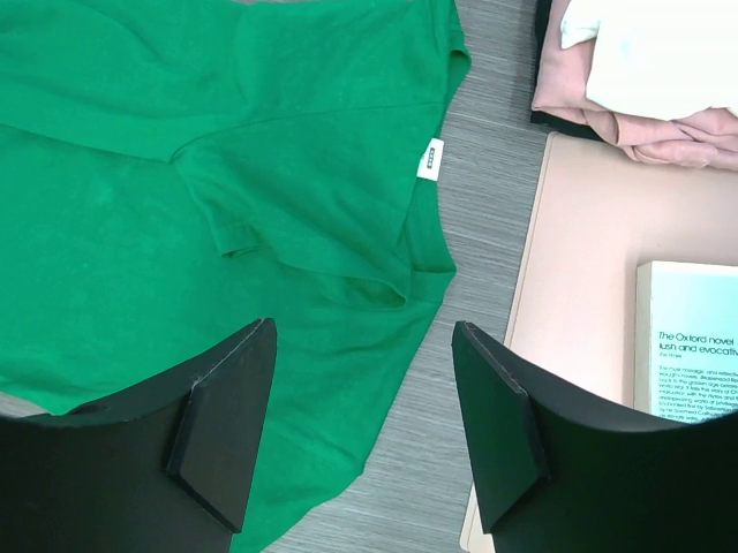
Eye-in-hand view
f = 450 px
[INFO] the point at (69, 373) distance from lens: 30.7 centimetres
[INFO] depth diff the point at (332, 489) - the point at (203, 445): 21.4 centimetres
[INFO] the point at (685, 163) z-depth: 30.5 centimetres
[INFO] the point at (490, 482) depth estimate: 10.4 centimetres
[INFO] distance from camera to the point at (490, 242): 32.6 centimetres
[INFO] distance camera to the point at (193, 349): 31.1 centimetres
